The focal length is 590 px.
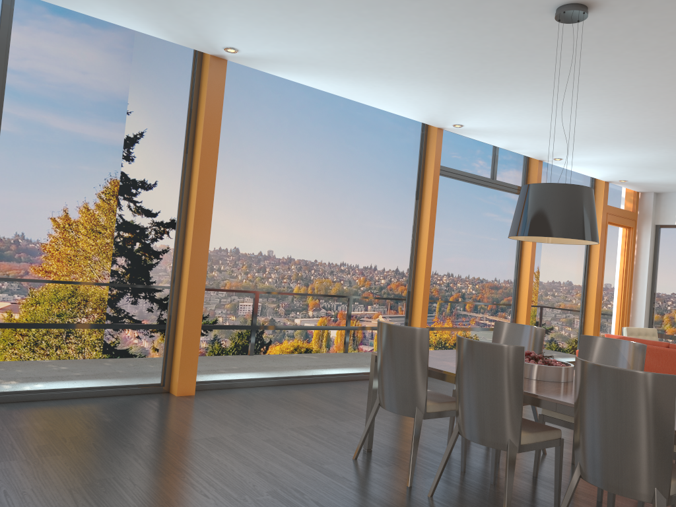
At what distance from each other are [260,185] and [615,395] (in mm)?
4146

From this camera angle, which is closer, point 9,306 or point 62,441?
point 62,441

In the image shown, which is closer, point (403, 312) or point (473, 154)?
point (403, 312)

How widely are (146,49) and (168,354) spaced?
277cm

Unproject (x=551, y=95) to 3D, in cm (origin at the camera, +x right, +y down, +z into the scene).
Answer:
(207, -149, 568)

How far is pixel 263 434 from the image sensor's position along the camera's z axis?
4402mm

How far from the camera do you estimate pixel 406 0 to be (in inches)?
157

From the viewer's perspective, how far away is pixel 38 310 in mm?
4761

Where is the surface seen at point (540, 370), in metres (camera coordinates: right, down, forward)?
(1.26, 0.76, 3.65)

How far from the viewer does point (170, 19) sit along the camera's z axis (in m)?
4.67

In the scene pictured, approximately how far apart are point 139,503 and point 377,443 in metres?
1.94

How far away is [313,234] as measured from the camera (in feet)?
21.1

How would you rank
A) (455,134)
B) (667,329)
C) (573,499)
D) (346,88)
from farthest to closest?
(667,329) → (455,134) → (346,88) → (573,499)

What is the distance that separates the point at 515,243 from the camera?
8.71m

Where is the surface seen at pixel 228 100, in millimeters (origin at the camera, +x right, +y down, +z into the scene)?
(-1073, -1451, 5750)

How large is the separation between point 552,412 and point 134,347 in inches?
139

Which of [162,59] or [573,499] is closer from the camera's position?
[573,499]

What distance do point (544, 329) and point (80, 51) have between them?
441 cm

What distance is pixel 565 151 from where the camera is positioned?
26.2 ft

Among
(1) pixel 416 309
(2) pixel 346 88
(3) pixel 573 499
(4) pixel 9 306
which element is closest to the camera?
(3) pixel 573 499

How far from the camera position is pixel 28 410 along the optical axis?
14.6 ft

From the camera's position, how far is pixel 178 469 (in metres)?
3.53

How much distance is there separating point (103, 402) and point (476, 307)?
203 inches
